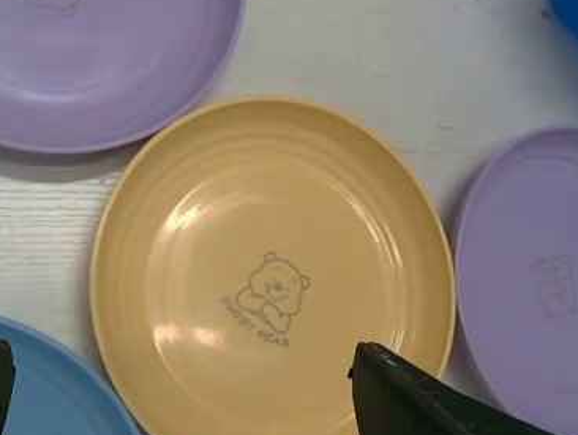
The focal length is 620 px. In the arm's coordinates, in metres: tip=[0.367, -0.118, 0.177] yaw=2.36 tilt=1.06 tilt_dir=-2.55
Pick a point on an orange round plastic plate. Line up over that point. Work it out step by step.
Orange round plastic plate: pixel (269, 288)
Going straight down, the gripper lands at: (92, 364)
Offset right in the picture ≈ 0.096 m
Offset up in the picture ≈ 0.041 m
Picture right, in the arm's axes = (cos(yaw), sin(yaw)) = (cos(2.36), sin(2.36)) = (-0.710, 0.704)
Picture up, in the arm's axes = (-sin(yaw), cos(yaw)) = (-0.704, -0.710)
Move = offset right × picture right + offset up × picture up = 0.096 × (-0.710, 0.704) + 0.041 × (-0.704, -0.710) = (-0.097, 0.038) m
Target = tip + move = (0.367, -0.118) + (-0.097, 0.038) = (0.270, -0.080) m
Length of the move = √((-0.097)² + 0.038²) = 0.104 m
Lined up before moving (within 0.02 m)? 0.104 ≥ 0.02, so no
